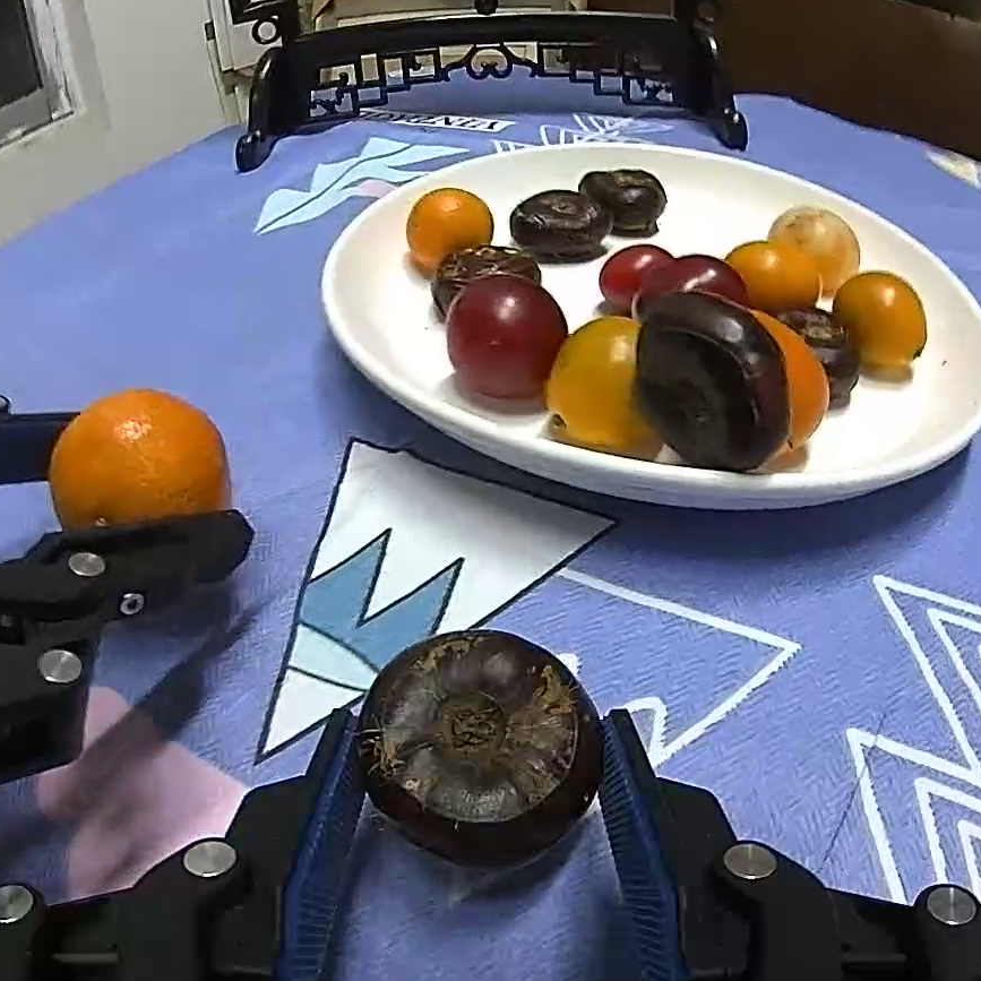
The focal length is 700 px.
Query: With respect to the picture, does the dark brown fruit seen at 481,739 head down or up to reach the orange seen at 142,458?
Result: Up
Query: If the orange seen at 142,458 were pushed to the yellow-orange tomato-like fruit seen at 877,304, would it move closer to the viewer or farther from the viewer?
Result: Farther
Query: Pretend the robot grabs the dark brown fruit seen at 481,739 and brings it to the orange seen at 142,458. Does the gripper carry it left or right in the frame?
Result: Left
